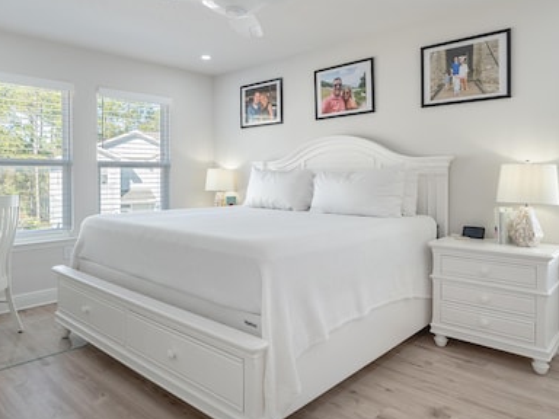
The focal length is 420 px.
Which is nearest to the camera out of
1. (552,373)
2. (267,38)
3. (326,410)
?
(326,410)

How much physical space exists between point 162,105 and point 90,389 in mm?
3328

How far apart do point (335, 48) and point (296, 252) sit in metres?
2.77

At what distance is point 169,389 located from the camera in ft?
7.14

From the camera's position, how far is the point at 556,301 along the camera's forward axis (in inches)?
114

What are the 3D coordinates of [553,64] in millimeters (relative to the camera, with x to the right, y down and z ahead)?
(1880, -1004, 2915)

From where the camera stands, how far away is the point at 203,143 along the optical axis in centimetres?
529

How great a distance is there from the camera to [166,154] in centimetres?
494

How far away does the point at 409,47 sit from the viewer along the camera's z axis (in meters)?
3.59

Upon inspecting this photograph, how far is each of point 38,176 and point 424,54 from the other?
3.67m

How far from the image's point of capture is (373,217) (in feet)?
10.5

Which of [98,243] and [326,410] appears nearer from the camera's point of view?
[326,410]

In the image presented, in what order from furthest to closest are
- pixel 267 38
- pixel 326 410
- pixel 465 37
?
pixel 267 38 > pixel 465 37 > pixel 326 410

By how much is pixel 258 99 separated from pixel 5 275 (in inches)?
120

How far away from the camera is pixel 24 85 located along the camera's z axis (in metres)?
3.69

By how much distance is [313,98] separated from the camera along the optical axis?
170 inches

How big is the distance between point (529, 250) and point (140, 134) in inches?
152

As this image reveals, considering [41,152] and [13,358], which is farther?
[41,152]

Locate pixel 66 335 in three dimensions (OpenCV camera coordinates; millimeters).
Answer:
(-1583, 923, 3110)

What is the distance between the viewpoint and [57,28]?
348cm

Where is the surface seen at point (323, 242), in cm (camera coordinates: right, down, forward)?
(23, 17, 226)

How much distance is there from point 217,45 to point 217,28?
52 cm

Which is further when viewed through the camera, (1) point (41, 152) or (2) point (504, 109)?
(1) point (41, 152)
